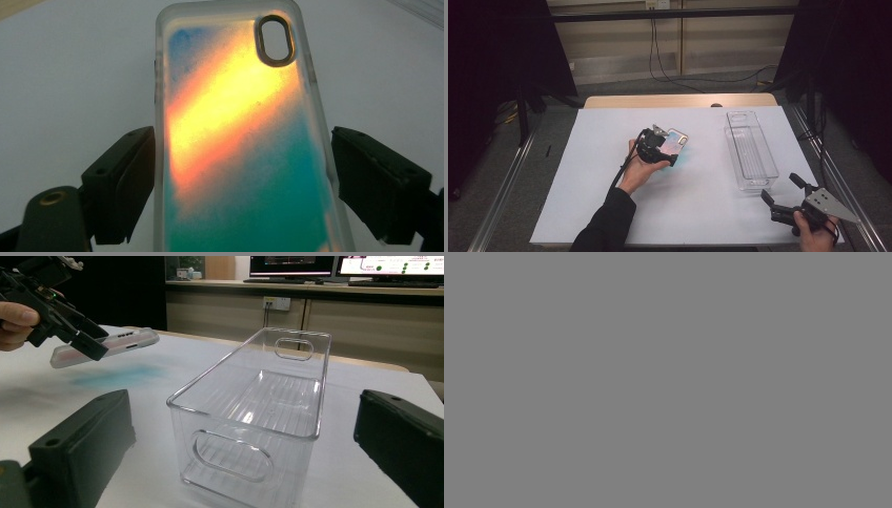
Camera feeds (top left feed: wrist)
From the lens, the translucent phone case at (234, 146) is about 3.4 in away.
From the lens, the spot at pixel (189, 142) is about 3.4 in away.
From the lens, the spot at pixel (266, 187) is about 3.2 in away.
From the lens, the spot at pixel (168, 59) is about 3.8 in away.
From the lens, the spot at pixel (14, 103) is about 6.8 in away.
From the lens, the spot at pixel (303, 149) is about 3.4 in away.
